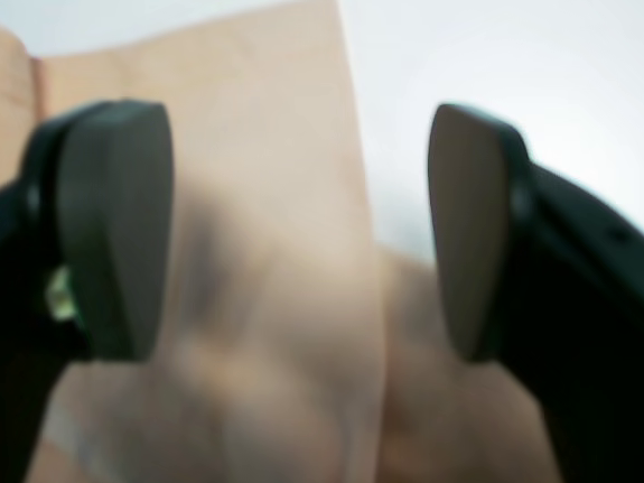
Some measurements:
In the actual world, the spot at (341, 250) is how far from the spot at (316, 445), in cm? 5.7 cm.
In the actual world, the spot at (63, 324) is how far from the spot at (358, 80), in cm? 13.8 cm.
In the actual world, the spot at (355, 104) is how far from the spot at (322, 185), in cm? 2.9 cm.
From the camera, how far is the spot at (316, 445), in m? 0.186 m.
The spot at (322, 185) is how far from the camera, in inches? 7.7 in.
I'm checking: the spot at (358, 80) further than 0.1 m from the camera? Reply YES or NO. YES.
